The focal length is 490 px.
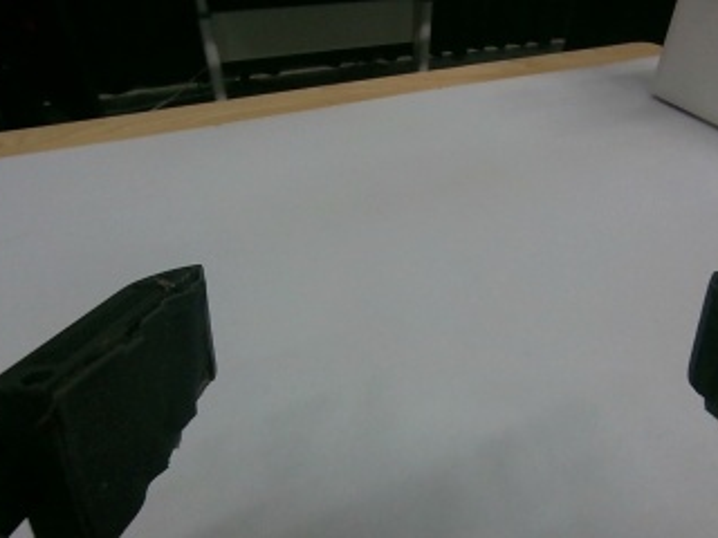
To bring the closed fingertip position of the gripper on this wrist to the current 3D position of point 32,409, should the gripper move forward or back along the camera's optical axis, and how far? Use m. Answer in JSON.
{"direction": "back", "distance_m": 0.055}

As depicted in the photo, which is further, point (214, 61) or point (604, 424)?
point (214, 61)

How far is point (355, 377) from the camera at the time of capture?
202 millimetres

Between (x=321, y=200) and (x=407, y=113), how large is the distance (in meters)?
0.15

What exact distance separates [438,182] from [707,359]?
0.25 metres

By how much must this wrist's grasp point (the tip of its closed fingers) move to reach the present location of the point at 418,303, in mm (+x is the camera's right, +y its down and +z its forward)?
(8, 9, 122)

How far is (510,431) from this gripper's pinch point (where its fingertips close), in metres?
0.10

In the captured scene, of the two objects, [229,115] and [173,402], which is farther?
[229,115]

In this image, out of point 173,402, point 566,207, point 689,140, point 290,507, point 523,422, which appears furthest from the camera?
point 689,140

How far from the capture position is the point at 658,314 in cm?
22.4

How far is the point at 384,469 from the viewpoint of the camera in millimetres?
172

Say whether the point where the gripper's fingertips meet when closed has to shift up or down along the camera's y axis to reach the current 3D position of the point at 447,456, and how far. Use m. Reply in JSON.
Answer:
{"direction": "down", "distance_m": 0.061}

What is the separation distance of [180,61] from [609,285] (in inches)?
80.34

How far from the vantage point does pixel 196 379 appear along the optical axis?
0.09 meters

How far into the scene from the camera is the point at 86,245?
0.894ft

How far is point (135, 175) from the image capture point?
1.078ft

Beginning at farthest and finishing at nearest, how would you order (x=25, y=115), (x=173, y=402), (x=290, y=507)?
(x=25, y=115) → (x=290, y=507) → (x=173, y=402)

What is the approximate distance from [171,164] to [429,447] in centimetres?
25.9

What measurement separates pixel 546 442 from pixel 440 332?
6.5 cm

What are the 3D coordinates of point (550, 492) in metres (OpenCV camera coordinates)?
(0.067, 0.078, 0.163)

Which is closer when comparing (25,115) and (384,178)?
(384,178)

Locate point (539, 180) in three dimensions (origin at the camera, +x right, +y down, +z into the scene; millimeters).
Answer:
(122, -60, 320)

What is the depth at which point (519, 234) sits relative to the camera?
0.27m

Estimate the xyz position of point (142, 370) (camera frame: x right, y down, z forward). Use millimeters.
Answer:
(-30, 14, 72)

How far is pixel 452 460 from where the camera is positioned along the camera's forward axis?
0.17m

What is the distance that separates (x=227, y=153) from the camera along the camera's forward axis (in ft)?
1.15

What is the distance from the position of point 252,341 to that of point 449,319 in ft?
0.29
